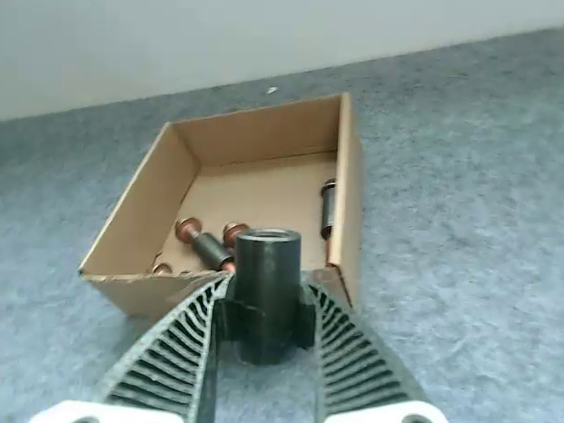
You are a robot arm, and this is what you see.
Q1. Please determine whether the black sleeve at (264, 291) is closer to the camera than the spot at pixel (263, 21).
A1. yes

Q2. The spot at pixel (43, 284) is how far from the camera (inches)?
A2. 12.7 in

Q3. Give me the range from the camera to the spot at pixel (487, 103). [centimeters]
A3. 31.9 cm

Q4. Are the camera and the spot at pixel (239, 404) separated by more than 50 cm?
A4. no

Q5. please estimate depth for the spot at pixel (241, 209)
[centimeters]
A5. 31.5 cm

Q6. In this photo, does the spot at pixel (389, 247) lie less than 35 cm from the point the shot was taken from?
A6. yes

